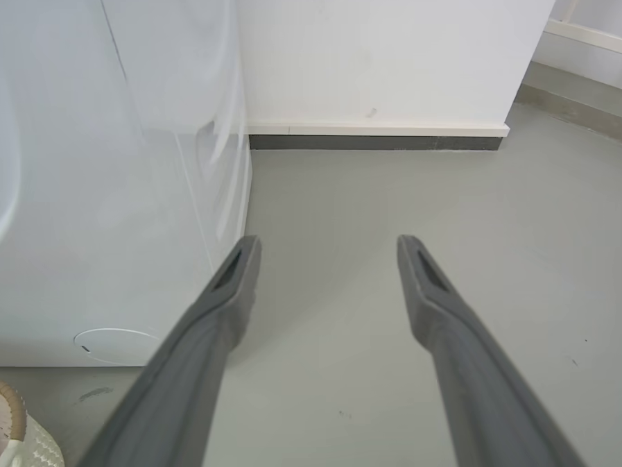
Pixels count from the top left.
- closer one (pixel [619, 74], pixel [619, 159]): pixel [619, 159]
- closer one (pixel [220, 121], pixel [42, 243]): pixel [42, 243]
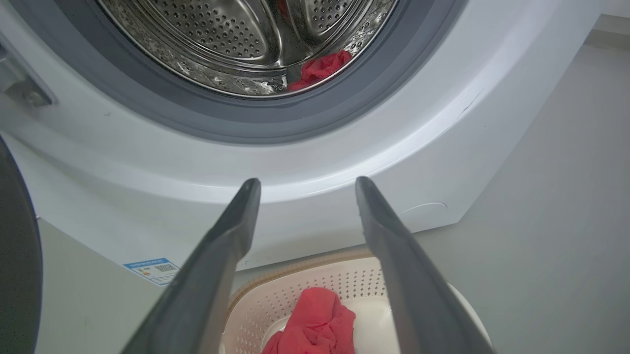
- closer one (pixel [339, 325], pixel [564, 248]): pixel [339, 325]
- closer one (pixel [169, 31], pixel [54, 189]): pixel [54, 189]
